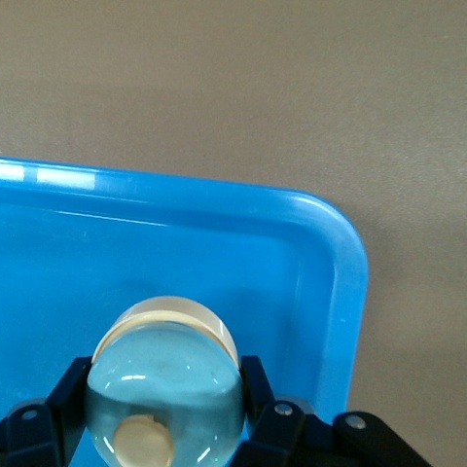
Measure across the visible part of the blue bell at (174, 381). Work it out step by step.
True size ≈ 5.3 cm
Edge pixels: (87, 381), (241, 381)
Size in the image = 241 - 87 = 154 px
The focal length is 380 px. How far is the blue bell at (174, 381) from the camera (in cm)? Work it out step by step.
Distance from the camera = focal length × true size / size in the image = 380 × 5.3 / 154 = 13.1 cm
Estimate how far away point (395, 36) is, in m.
0.178
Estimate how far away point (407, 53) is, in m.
0.178
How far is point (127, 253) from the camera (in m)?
0.202
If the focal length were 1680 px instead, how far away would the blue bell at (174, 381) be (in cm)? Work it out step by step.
Distance from the camera = focal length × true size / size in the image = 1680 × 5.3 / 154 = 57.8 cm
